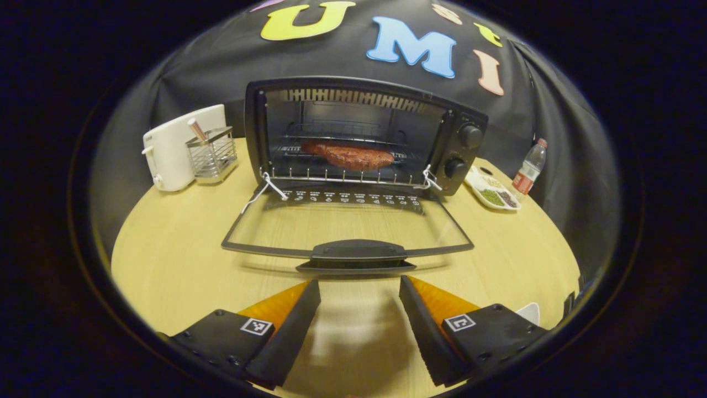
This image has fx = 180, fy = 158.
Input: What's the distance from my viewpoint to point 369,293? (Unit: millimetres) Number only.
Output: 161
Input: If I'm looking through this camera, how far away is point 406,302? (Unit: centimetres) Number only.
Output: 11.5
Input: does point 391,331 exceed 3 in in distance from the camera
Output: Yes.
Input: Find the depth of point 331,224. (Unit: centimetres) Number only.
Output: 24.1
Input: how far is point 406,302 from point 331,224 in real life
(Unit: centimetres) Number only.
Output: 15.6
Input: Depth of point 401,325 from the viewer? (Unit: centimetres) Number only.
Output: 12.7
